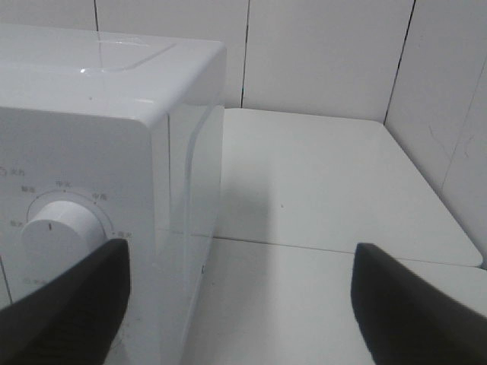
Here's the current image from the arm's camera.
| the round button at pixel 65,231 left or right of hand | left |
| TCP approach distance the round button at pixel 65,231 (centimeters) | 6.8 |
